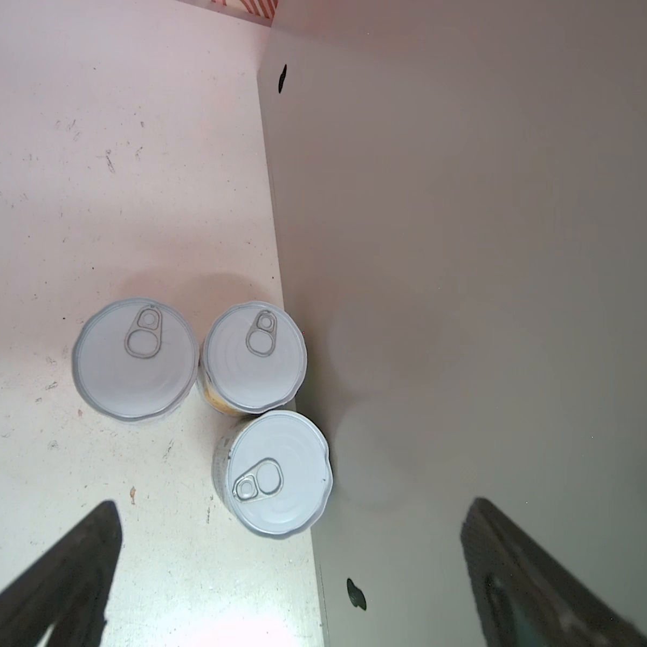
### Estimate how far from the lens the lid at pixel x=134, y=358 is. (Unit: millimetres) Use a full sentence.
The lid at pixel x=134, y=358 has a depth from the camera of 227 millimetres.

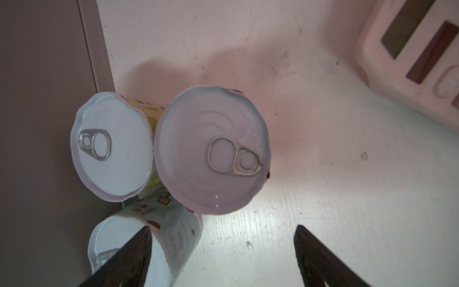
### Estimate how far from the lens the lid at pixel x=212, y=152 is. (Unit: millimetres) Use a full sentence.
The lid at pixel x=212, y=152 has a depth from the camera of 99 millimetres.

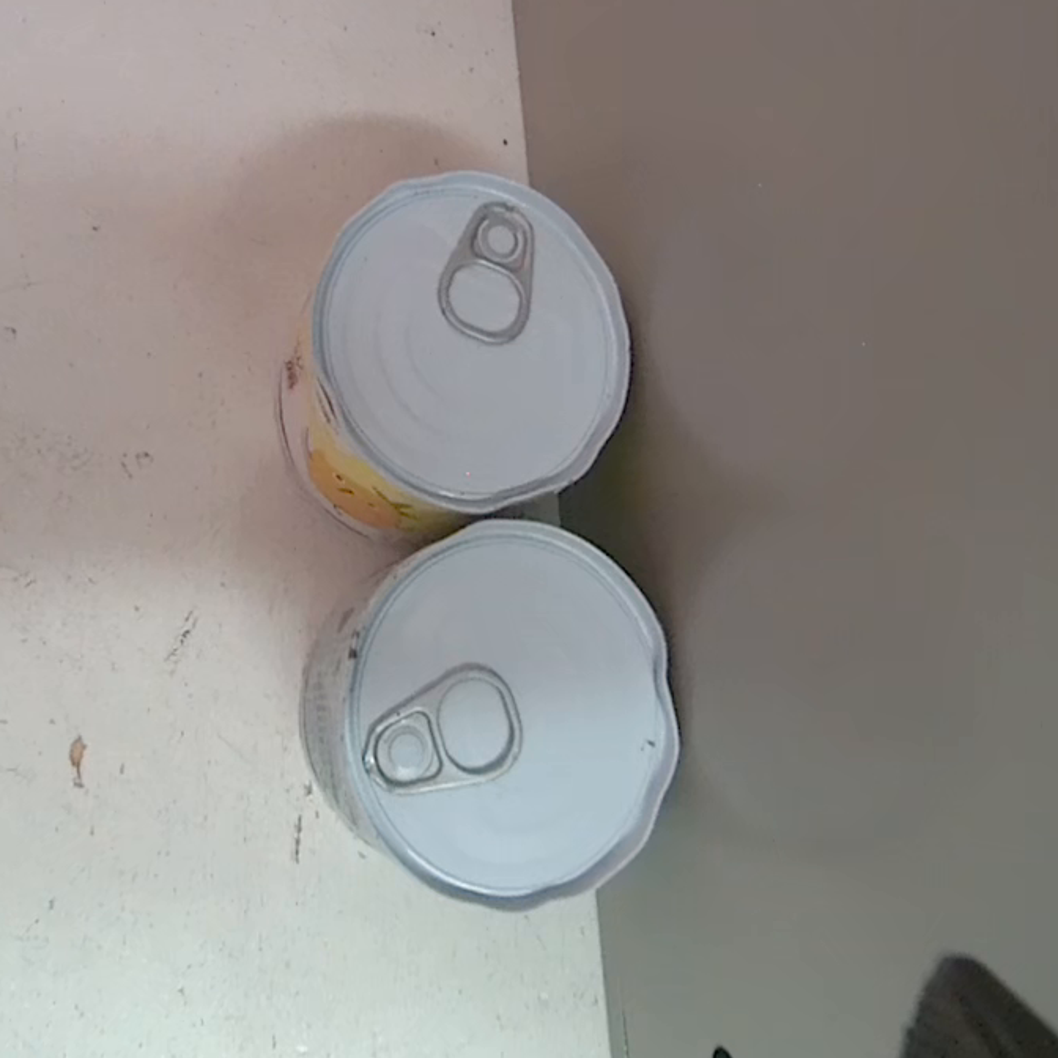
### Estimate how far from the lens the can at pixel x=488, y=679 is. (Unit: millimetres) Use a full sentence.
The can at pixel x=488, y=679 has a depth from the camera of 222 millimetres.

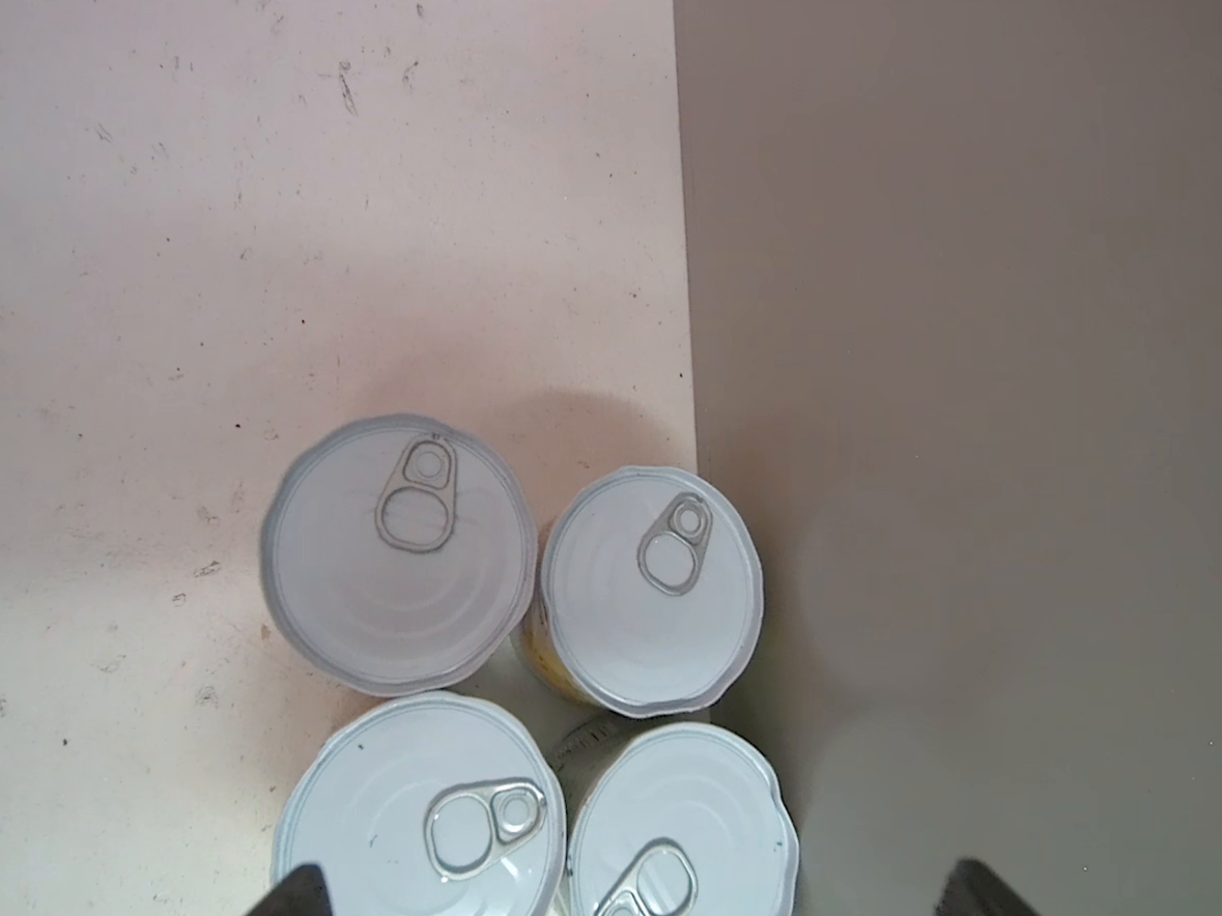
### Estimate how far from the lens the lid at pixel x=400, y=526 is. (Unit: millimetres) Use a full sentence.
The lid at pixel x=400, y=526 has a depth from the camera of 198 millimetres.

